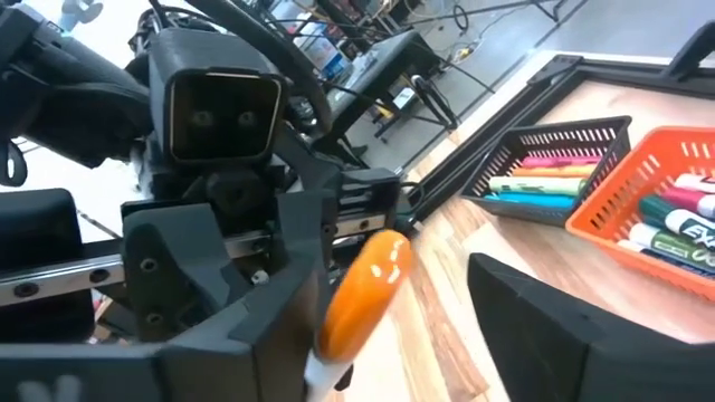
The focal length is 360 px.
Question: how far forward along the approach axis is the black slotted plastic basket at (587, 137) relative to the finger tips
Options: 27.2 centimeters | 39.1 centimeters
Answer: 27.2 centimeters

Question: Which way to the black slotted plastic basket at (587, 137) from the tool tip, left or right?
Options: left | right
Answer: right

